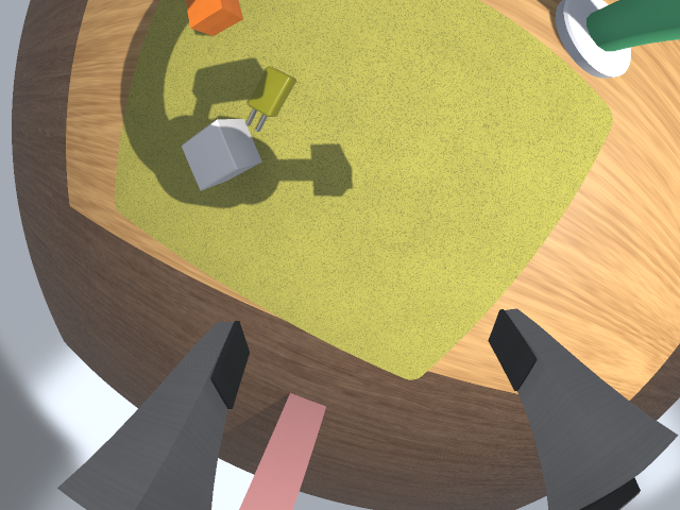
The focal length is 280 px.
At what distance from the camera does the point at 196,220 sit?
304mm

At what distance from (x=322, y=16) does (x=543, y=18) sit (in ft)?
0.69

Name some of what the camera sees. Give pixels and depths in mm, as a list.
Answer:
- block (221, 152): 209 mm
- plug (270, 95): 209 mm
- cube (213, 15): 164 mm

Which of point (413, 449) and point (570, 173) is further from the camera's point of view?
point (413, 449)

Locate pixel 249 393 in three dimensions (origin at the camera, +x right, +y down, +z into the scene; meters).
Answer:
(-0.699, 1.066, 1.857)

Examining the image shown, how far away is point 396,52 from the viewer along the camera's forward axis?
0.19 meters

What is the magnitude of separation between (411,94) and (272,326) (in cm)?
143.1

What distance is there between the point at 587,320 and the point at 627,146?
22.0 centimetres

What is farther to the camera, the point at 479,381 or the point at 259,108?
the point at 479,381

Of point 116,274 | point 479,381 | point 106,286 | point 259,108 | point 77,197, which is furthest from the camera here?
point 106,286

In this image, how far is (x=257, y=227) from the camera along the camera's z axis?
11.41 inches

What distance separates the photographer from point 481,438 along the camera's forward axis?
1606 mm

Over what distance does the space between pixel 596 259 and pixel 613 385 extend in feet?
1.04

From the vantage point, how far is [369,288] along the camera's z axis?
0.961ft

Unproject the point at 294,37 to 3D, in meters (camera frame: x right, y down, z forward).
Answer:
(-0.042, -0.200, 0.196)

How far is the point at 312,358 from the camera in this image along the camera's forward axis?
1502 millimetres

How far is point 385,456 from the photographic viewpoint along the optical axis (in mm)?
1932

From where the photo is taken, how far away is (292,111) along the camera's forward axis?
0.751 ft
